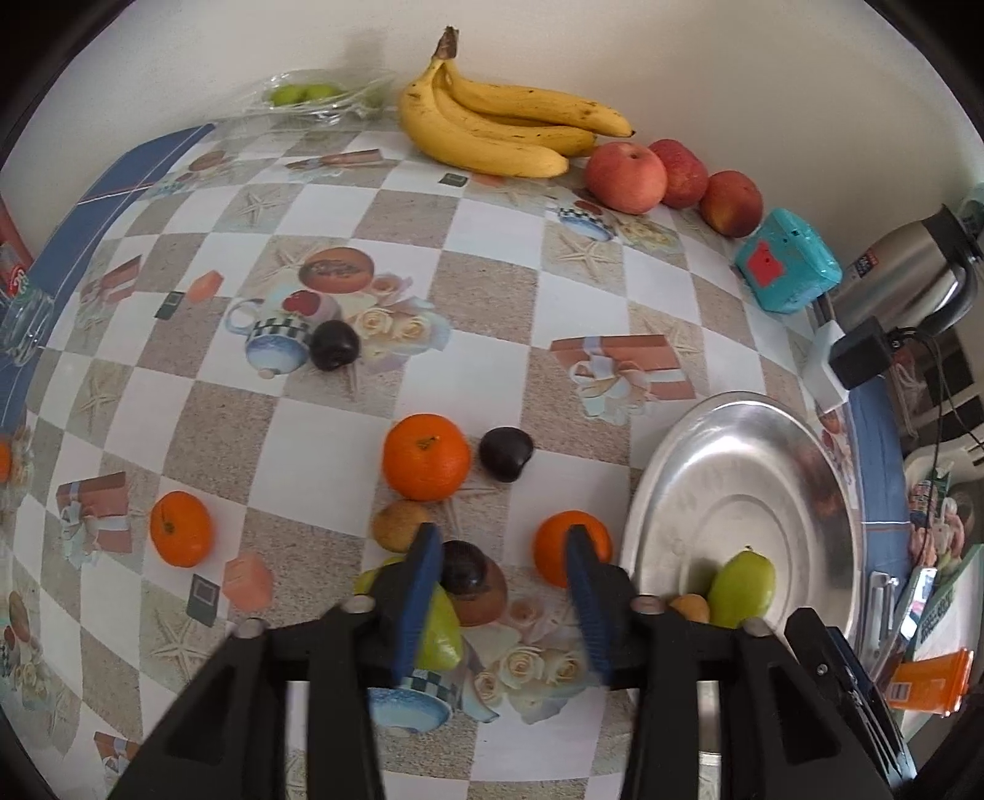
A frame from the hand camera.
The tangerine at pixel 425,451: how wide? 1.5 in
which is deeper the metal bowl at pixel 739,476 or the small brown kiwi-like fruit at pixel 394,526 the metal bowl
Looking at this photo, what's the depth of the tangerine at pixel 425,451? 6.0 in
